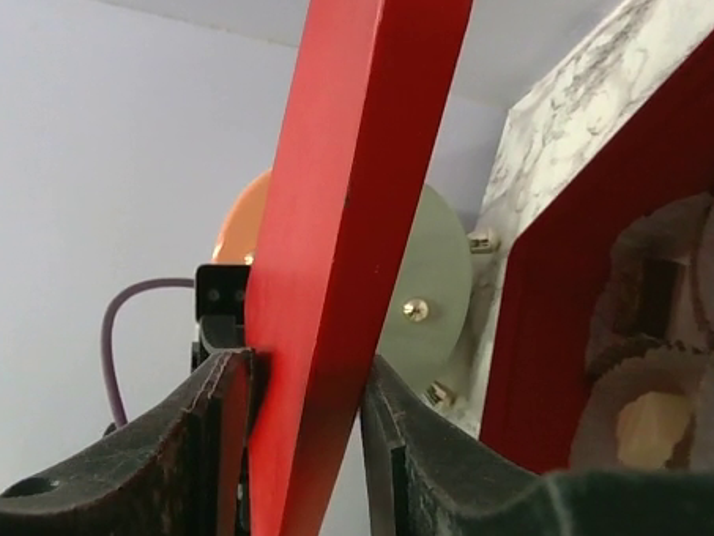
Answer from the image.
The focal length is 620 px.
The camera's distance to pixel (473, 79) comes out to sixty-nine centimetres.
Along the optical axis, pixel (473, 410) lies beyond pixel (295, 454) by thirty-seven centimetres.
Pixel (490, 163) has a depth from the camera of seventy-four centimetres.
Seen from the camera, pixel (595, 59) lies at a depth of forty-seven centimetres.
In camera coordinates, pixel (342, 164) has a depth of twelve centimetres.
